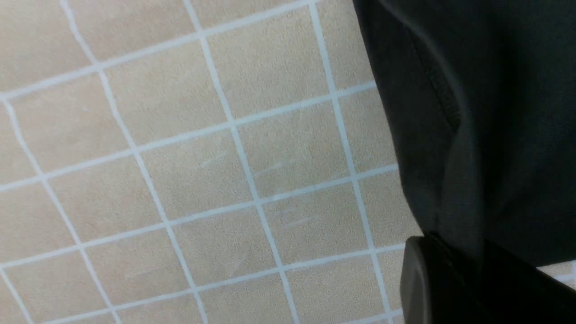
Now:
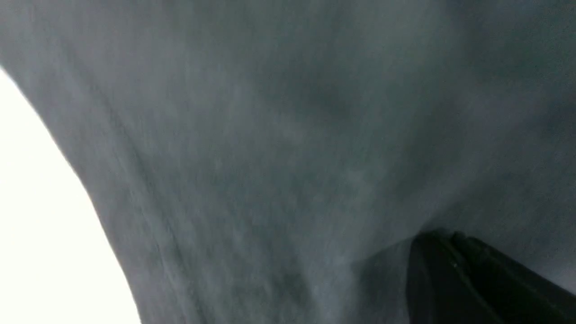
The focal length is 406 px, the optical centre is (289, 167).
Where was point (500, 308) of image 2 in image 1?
on the gripper
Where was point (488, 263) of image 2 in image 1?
on the gripper
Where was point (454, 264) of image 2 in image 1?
on the gripper
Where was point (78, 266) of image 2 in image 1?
out of view
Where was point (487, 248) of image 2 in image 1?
on the gripper
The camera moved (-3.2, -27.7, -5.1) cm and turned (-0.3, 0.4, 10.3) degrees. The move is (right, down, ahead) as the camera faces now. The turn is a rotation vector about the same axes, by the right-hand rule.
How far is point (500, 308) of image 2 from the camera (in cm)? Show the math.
In image 1: it moves with the camera, so can't triangulate
Estimated depth ≈ 9.1 cm
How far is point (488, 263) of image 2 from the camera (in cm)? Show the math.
In image 1: it moves with the camera, so can't triangulate
Estimated depth ≈ 9.7 cm
